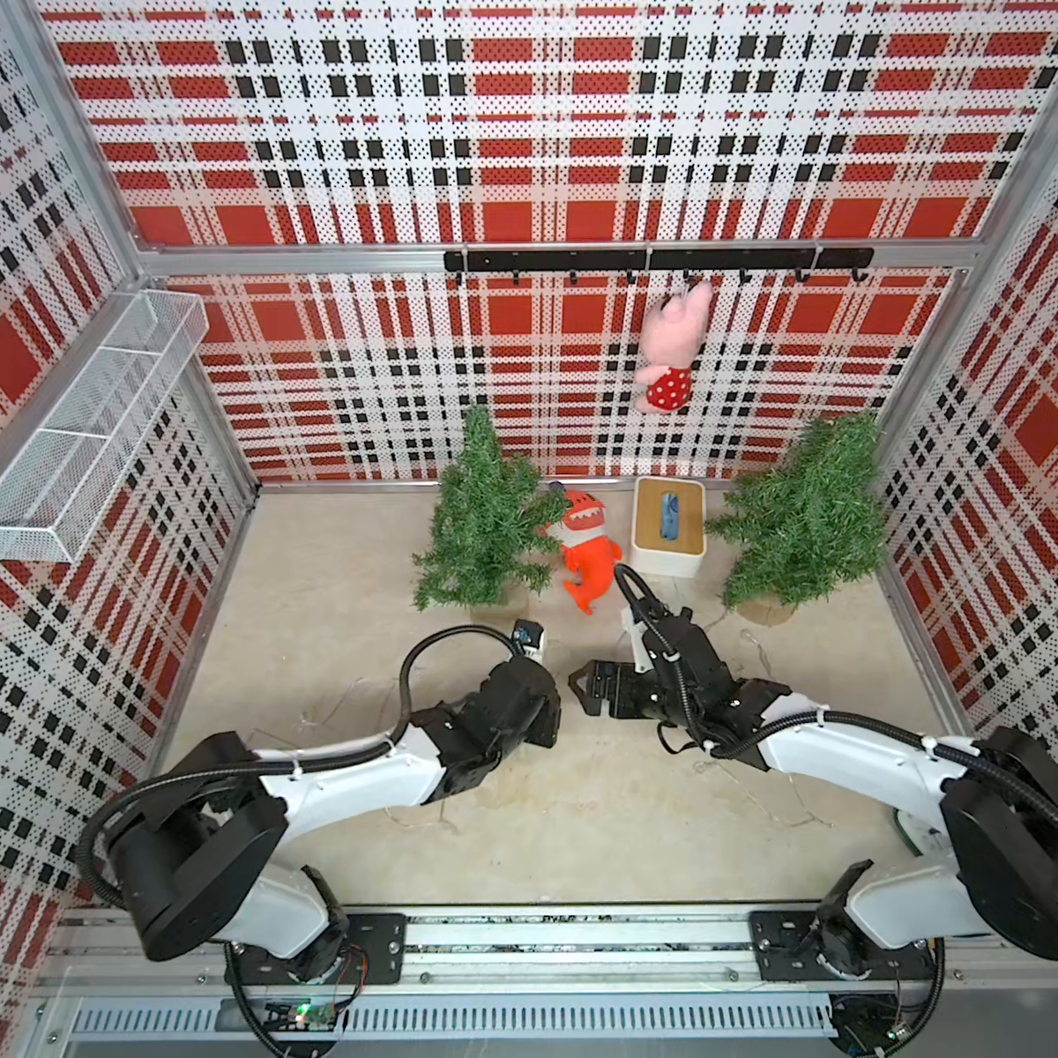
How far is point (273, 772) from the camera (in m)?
0.47
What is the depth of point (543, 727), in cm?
76.9
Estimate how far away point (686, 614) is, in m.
0.72
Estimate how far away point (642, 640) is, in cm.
70.5
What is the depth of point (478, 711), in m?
0.66
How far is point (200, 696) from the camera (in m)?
0.98
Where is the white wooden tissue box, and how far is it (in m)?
(669, 538), 1.089 m
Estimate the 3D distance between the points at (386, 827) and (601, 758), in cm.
30.3
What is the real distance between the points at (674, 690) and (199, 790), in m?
0.46
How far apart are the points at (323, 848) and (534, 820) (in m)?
0.27
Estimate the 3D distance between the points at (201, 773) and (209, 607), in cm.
77.2
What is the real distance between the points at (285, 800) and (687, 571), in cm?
78.7
